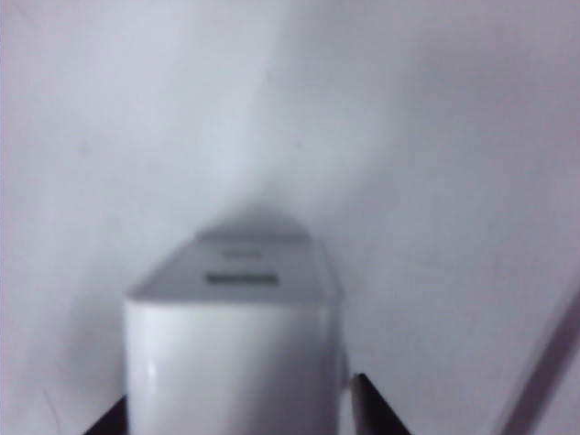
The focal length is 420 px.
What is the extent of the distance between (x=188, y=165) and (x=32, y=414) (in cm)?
7.7

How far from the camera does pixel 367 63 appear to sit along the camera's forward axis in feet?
0.31

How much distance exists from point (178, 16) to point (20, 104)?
0.135 feet

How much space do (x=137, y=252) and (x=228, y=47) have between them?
0.05m

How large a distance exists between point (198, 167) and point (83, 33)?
3.8cm

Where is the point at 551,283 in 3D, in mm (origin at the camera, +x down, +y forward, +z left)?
(17, 105, -66)

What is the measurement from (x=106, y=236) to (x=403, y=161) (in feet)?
0.24

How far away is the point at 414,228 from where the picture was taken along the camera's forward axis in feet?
0.34

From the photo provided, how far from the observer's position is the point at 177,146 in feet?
0.32

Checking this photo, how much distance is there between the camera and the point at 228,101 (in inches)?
3.79

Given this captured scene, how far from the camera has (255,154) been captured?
9.8cm

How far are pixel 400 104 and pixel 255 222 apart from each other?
0.04 m

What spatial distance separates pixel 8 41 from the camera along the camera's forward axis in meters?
0.09

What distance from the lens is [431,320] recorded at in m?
0.11

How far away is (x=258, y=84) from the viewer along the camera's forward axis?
0.10 meters

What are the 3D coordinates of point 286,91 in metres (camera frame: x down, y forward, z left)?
(-0.029, 0.096, 0.001)

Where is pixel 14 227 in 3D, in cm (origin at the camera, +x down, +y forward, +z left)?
(0.2, 10.0, 6.6)

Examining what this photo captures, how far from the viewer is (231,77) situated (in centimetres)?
9.5
